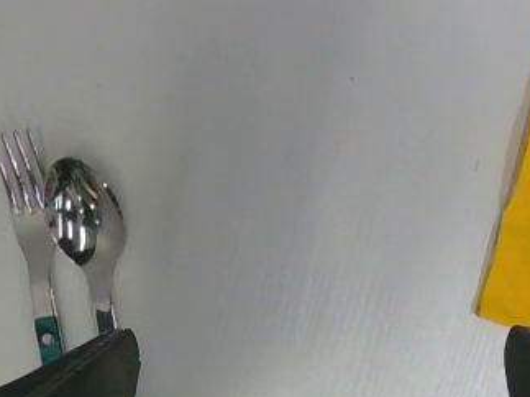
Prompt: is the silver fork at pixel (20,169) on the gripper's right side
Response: no

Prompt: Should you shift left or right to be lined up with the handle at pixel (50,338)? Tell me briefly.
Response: Should be left.

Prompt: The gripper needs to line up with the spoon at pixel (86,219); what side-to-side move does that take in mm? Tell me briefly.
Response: Should be 126 millimeters left.

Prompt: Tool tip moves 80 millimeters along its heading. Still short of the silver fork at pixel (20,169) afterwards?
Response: yes

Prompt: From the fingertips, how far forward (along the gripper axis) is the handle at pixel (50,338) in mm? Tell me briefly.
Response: Approximately 110 millimeters.

